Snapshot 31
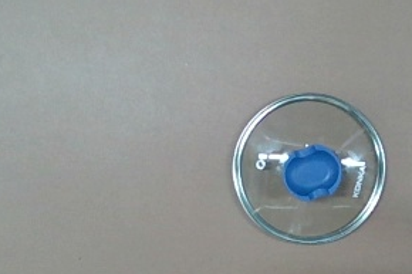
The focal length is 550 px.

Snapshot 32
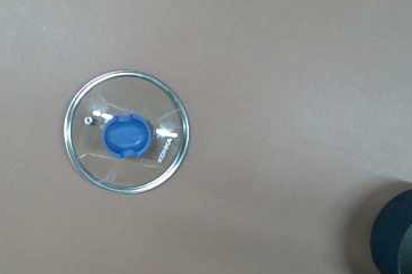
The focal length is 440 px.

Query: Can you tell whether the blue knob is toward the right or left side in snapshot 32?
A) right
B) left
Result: B
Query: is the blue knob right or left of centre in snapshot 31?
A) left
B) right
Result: B
